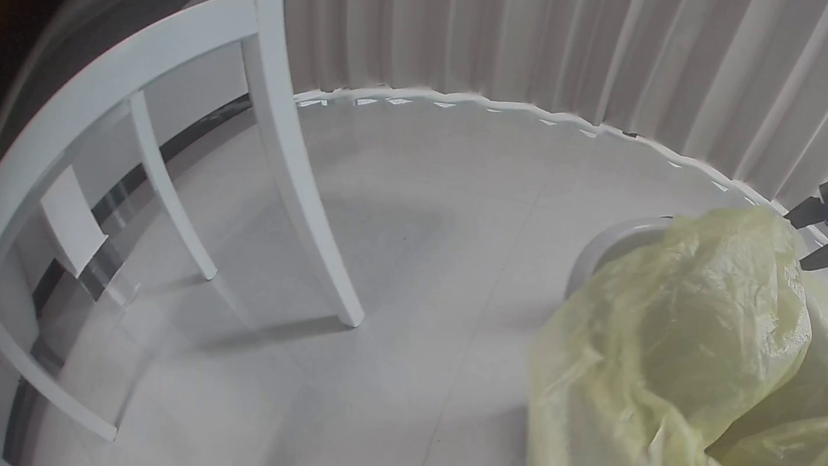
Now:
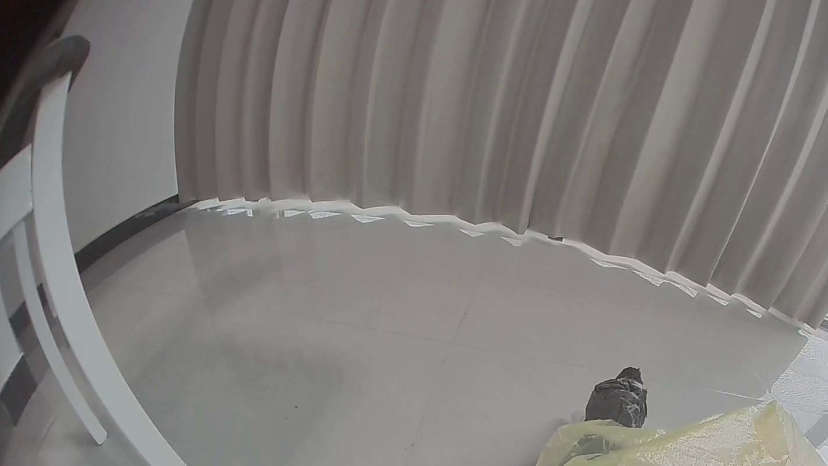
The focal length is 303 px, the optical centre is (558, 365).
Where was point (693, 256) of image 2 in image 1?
[762, 170]
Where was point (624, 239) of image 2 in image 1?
[697, 142]
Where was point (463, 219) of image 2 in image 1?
[541, 107]
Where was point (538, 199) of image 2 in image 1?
[615, 96]
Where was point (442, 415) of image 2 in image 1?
[526, 254]
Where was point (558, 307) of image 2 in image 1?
[627, 191]
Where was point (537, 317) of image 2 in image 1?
[607, 196]
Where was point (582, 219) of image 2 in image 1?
[658, 119]
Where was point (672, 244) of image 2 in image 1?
[742, 153]
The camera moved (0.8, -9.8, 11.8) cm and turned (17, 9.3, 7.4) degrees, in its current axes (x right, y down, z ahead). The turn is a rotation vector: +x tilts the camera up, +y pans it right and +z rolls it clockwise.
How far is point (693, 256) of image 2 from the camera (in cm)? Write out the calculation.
Match in image 1: (762, 170)
Lens distortion: too large to triangulate
Depth ~ 114.3 cm
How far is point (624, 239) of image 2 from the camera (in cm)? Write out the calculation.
Match in image 1: (697, 142)
Lens distortion: too large to triangulate
Depth ~ 111.6 cm
